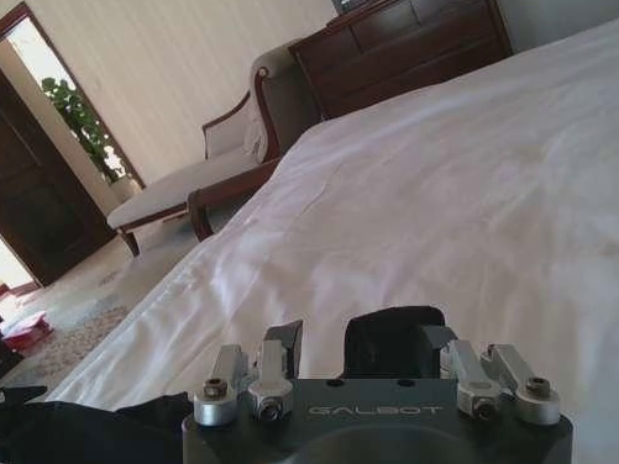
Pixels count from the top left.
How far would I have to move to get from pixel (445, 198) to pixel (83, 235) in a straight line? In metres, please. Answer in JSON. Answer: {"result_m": 4.88}
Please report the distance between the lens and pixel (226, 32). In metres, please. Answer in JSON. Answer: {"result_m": 3.47}
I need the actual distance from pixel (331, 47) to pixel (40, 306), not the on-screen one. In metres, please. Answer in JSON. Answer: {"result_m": 3.06}
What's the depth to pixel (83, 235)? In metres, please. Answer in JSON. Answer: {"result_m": 4.87}
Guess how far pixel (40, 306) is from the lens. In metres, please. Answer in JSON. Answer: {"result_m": 3.96}
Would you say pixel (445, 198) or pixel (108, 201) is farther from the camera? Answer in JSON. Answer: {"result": "pixel (108, 201)"}
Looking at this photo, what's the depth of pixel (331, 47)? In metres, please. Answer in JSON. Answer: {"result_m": 2.78}
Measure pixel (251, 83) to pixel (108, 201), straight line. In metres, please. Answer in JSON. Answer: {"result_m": 3.03}
